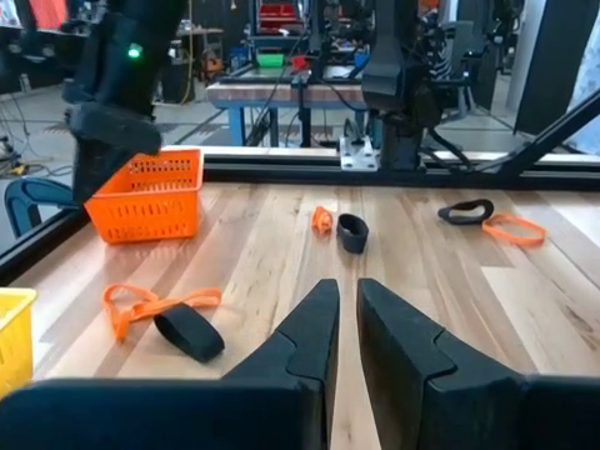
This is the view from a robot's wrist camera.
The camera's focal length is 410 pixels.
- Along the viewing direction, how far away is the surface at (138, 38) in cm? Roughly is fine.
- 31 centimetres
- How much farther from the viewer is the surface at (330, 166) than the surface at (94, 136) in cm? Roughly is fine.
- 33 centimetres
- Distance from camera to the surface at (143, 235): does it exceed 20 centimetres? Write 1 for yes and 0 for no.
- 1
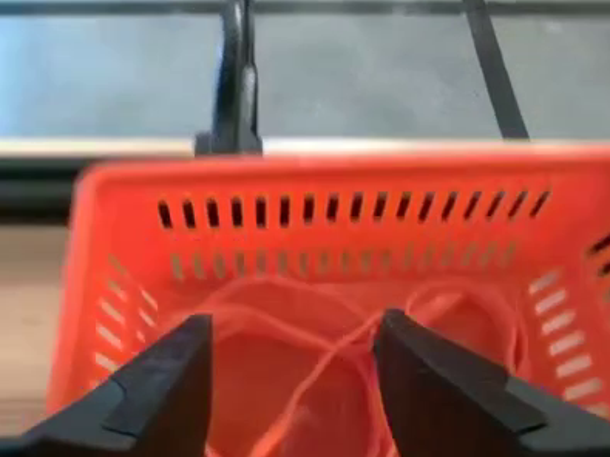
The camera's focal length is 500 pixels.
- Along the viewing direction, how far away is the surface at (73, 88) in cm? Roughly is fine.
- 128 centimetres
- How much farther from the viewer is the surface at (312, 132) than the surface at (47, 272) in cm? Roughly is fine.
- 116 centimetres
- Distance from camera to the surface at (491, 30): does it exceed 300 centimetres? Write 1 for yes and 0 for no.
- 0
